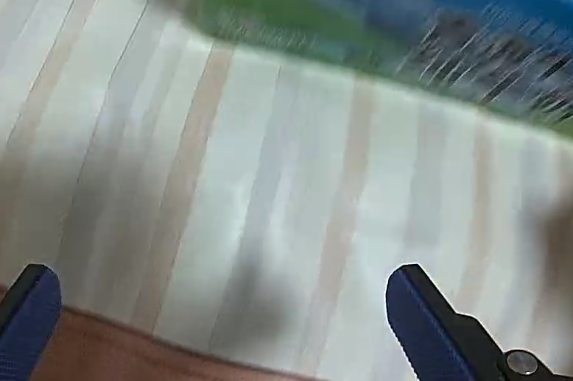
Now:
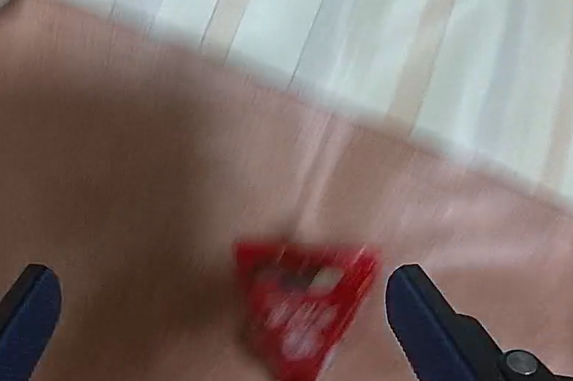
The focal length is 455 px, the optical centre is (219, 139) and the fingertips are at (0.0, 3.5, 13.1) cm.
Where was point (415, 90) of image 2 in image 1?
[155, 292]
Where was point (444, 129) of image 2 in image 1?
[182, 330]
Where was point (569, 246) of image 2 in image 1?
out of view
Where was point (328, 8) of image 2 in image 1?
[72, 231]
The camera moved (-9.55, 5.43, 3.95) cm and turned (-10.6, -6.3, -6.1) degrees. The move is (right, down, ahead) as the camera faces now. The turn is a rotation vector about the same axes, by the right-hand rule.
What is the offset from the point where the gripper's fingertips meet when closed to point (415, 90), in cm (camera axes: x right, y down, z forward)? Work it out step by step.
In image 1: (155, 292)
Lens distortion: too large to triangulate
Estimated depth ≈ 17.1 cm
Right of the camera ≈ 7.9 cm
Down from the camera ≈ -2.0 cm
From the fingertips = (right, down, depth) - fingertips = (7.9, -2.0, 17.1) - (0.0, 3.5, 13.1) = (7.9, -5.5, 4.0) cm
Would closing now pinch that exact spot? no
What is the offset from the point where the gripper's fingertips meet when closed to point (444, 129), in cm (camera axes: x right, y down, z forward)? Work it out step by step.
In image 1: (182, 330)
Lens distortion: too large to triangulate
Estimated depth ≈ 16.9 cm
Right of the camera ≈ 9.2 cm
Down from the camera ≈ -0.4 cm
From the fingertips = (right, down, depth) - fingertips = (9.2, -0.4, 16.9) - (0.0, 3.5, 13.1) = (9.2, -3.9, 3.8) cm
Would closing now pinch that exact spot? no
